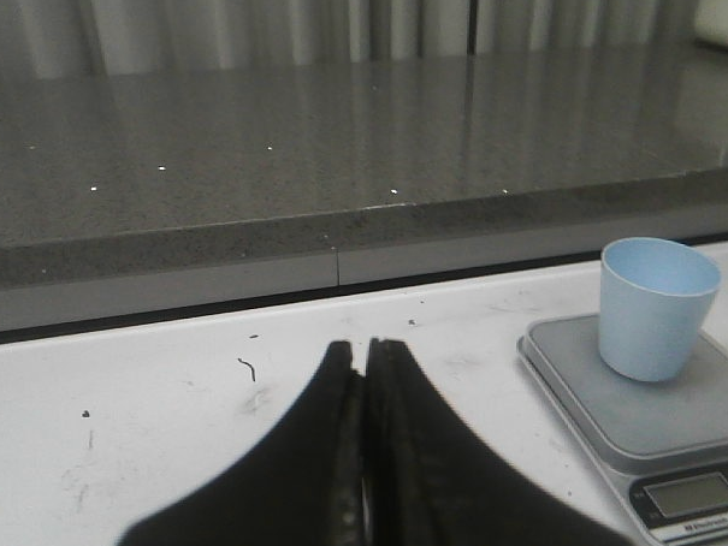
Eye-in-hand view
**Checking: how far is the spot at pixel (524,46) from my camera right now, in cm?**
117.4 cm.

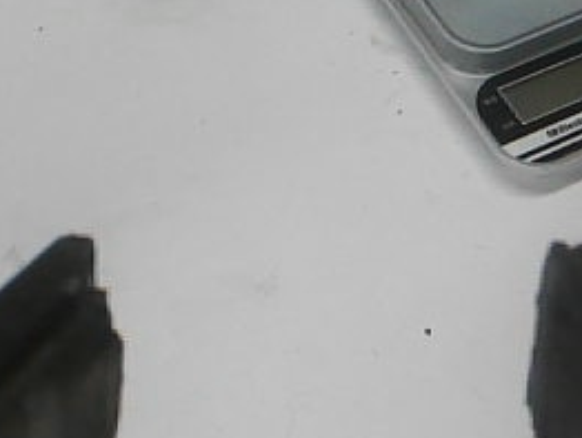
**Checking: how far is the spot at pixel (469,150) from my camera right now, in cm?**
46.7 cm.

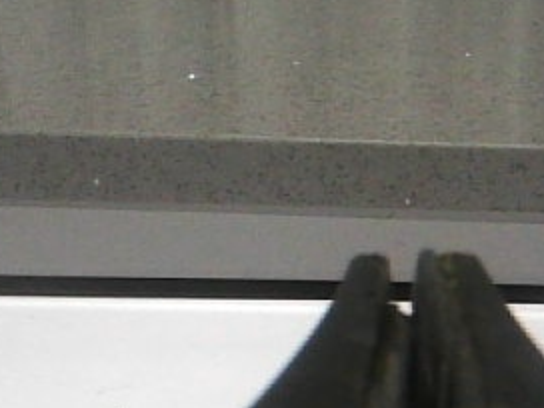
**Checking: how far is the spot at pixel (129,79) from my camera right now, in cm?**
63.0 cm.

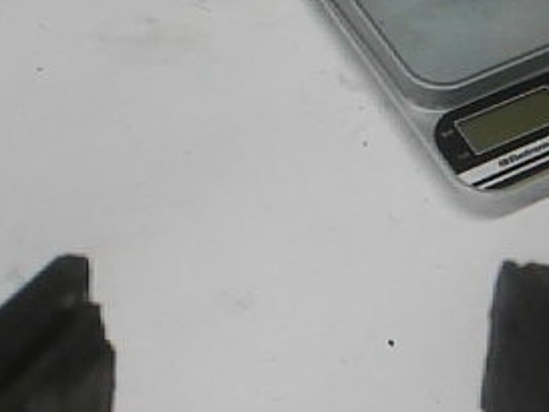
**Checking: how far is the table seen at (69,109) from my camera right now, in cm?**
49.5 cm.

